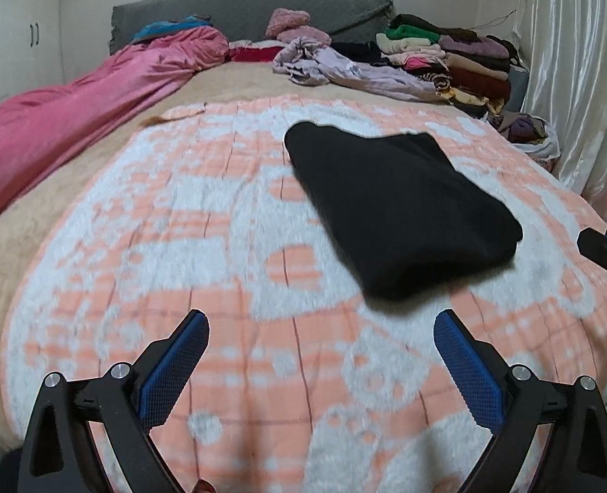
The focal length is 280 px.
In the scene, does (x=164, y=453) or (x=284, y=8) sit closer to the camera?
(x=164, y=453)

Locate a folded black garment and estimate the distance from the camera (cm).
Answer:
(399,210), 20.8 cm

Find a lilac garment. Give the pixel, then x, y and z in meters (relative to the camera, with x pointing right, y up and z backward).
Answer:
(347, 70), at (0.154, 0.643, -0.861)

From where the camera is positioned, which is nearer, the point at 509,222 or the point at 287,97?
the point at 509,222

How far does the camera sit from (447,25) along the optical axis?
1477 mm

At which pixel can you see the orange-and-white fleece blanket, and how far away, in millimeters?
[230,266], 230 millimeters

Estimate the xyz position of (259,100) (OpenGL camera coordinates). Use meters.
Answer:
(-0.114, 0.362, -0.624)

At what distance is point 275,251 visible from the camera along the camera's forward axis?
9.73 inches

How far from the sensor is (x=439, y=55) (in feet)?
4.24

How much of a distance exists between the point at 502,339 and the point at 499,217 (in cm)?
11.7

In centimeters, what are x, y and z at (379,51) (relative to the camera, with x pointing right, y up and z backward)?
(51.5, 136.9, -154.9)

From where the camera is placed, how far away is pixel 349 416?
150 mm

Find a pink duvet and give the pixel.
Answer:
[72,117]

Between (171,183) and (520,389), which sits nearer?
(520,389)

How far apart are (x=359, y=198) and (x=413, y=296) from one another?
0.299 ft

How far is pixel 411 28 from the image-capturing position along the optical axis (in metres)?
1.28

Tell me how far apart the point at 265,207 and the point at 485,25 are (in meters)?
2.46

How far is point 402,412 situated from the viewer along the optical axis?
150 millimetres

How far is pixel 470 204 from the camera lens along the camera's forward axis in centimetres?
23.3

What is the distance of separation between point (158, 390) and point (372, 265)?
6.08 inches

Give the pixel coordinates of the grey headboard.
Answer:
(248, 9)

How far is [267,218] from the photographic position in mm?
280
